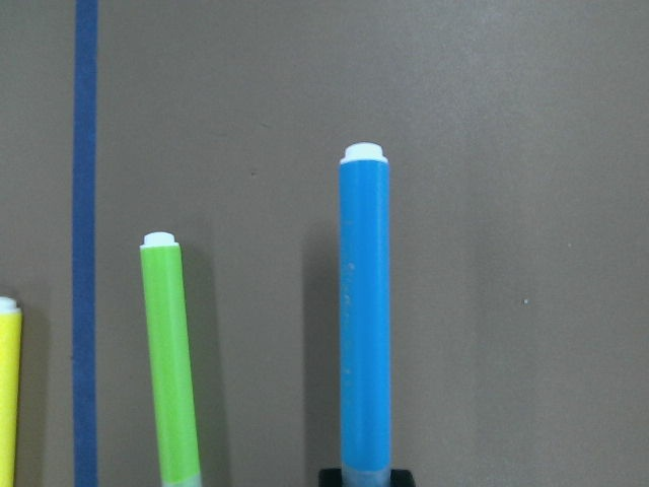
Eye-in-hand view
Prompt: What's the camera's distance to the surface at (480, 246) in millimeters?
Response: 194 millimetres

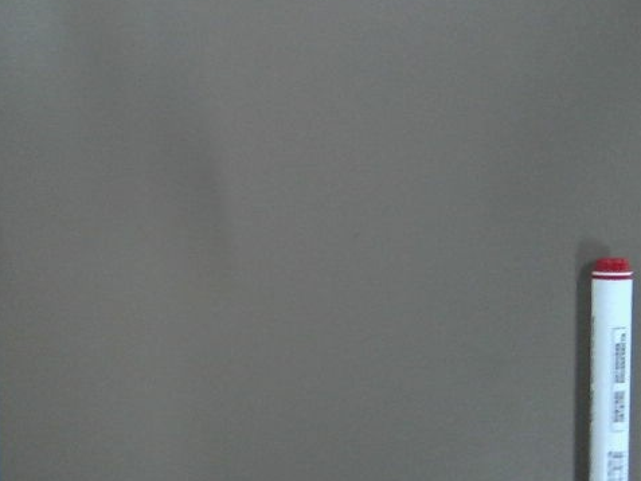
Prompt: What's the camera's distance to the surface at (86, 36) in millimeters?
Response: 266 millimetres

